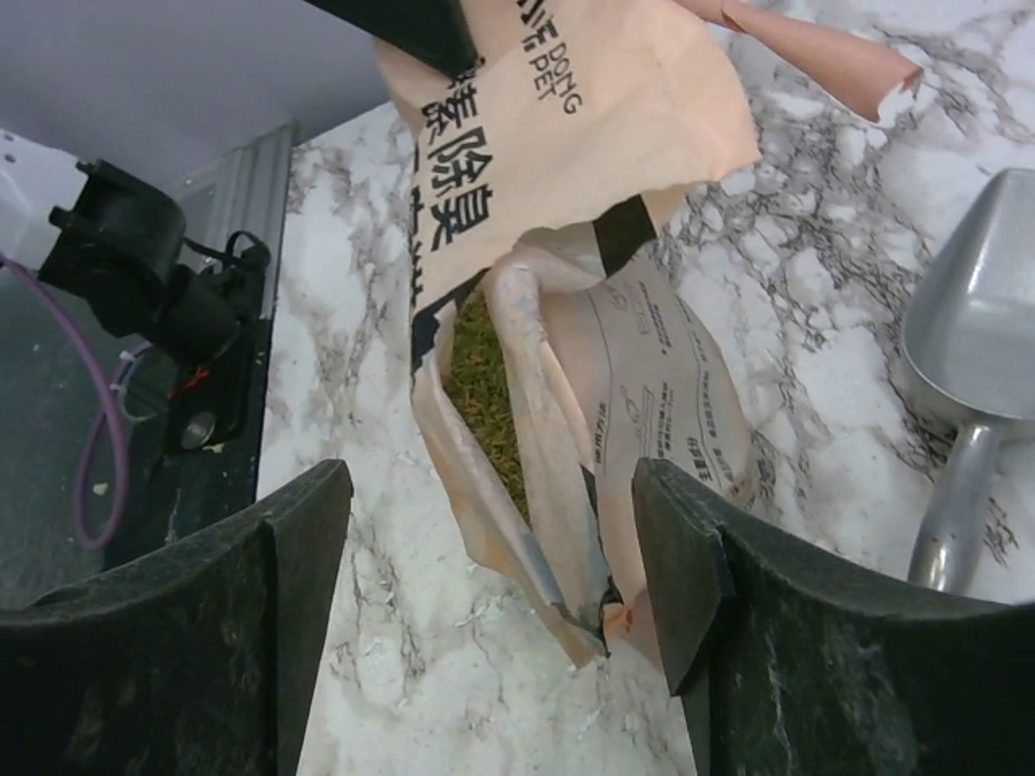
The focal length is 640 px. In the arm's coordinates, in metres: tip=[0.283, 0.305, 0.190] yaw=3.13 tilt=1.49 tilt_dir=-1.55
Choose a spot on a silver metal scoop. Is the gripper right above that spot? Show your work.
Silver metal scoop: pixel (967, 330)
Where the gripper would land: (495, 474)
Offset right in the picture ~ 0.174 m
Offset up in the picture ~ 0.120 m
Picture right, in the arm's axes = (cos(yaw), sin(yaw)) = (cos(3.13), sin(3.13)) = (-1.000, 0.012)
Picture up, in the arm's axes = (-sin(yaw), cos(yaw)) = (-0.012, -1.000)
Move = offset right * picture right + offset up * picture up = 0.174 * (-1.000, 0.012) + 0.120 * (-0.012, -1.000) = (-0.175, -0.118) m
Goal = tip + move = (0.283, 0.305) + (-0.175, -0.118) = (0.108, 0.187) m
Distance to move = sqrt((-0.175)**2 + (-0.118)**2) = 0.211 m
Lined up (within 0.02 m)? 0.211 >= 0.02, so no
